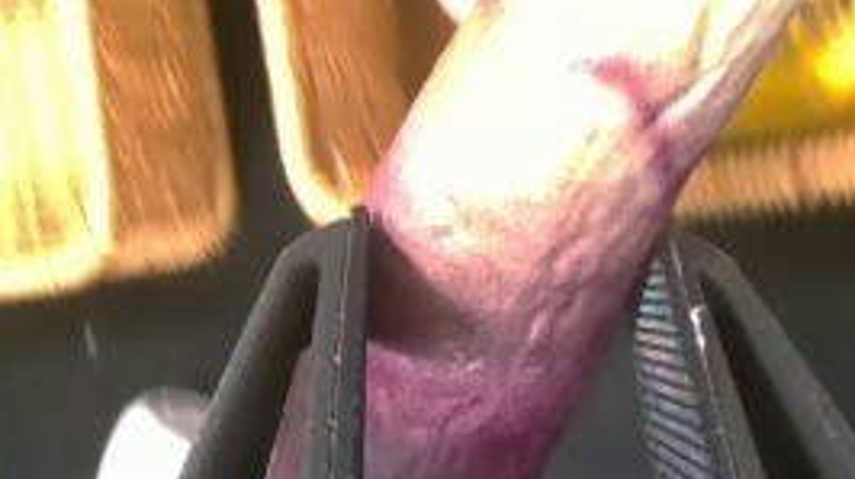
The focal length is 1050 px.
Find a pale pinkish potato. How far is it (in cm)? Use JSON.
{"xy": [625, 27], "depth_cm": 10.3}
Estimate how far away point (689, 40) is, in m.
0.10
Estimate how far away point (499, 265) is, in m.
0.12
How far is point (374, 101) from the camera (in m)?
0.32
